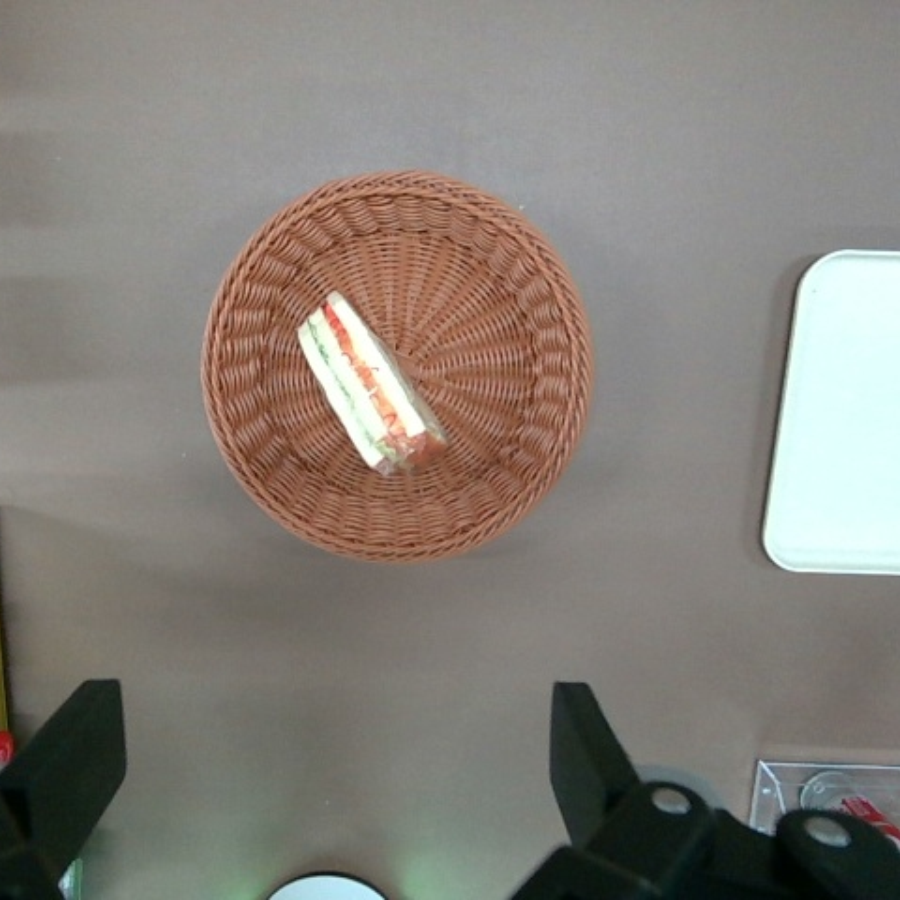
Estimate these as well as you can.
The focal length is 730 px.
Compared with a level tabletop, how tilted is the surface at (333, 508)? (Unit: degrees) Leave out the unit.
48

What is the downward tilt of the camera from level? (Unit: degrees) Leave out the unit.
78

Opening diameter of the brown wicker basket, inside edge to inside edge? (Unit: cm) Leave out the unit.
27.3

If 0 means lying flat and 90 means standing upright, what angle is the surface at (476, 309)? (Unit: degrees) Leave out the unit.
4

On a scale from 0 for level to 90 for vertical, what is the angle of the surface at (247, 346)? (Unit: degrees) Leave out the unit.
56

